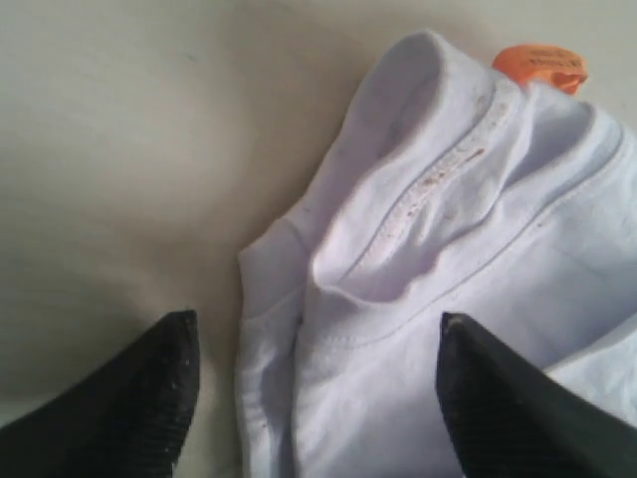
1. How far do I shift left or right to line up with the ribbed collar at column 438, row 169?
0.032 m right, approximately.
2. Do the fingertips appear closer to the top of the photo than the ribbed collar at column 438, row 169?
No.
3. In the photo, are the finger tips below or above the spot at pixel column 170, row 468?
The finger tips appear above the spot at pixel column 170, row 468 in the photo.
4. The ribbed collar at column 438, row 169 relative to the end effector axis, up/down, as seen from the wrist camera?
Just 0.037 m up.
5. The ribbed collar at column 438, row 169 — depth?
Depth: 0.134 m.
